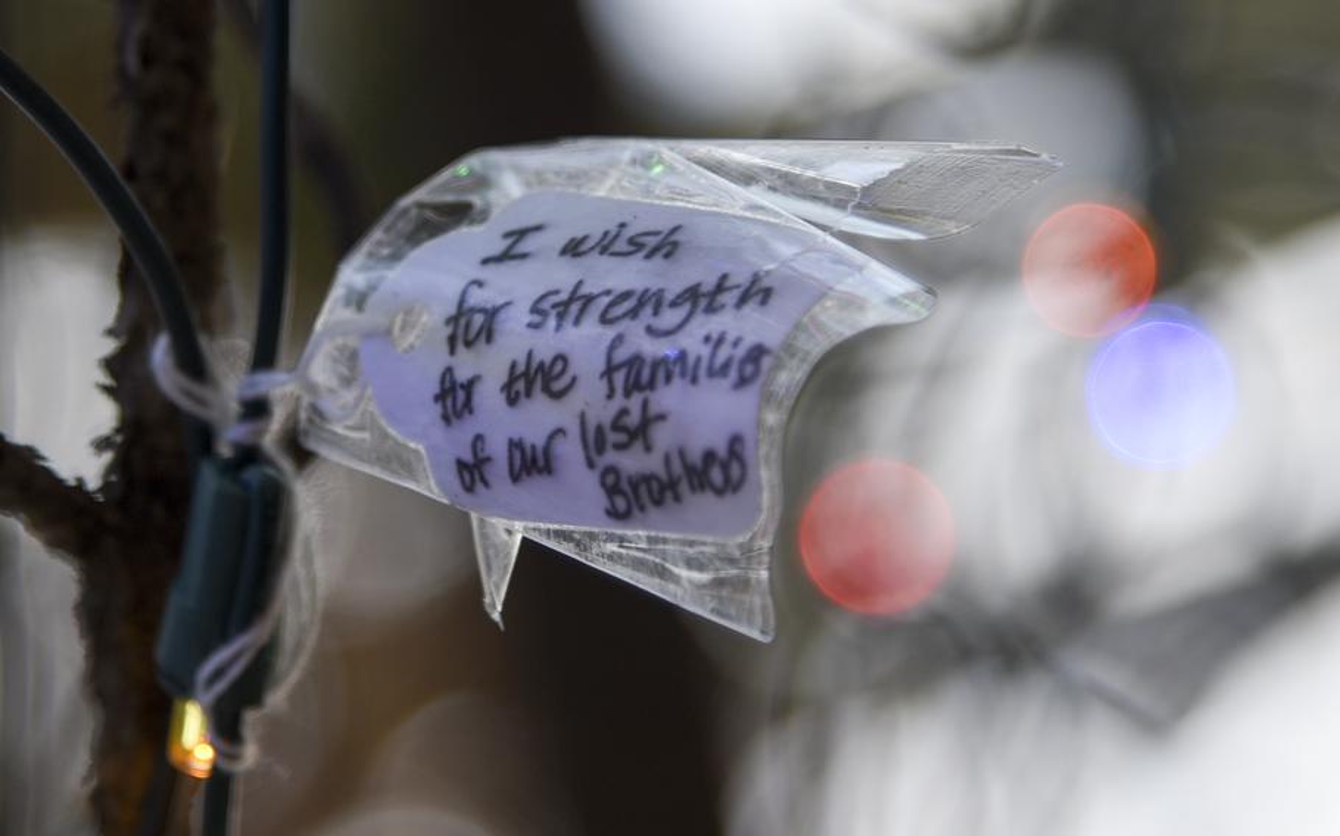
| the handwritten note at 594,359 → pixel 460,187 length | 4 cm. |
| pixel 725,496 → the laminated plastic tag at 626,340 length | 2 cm. |
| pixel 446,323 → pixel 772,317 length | 4 cm. |
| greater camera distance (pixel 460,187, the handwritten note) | Pixel 460,187. |
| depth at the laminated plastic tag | 19 cm. |
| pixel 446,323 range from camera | 21 cm. |
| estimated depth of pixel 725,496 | 19 cm. |
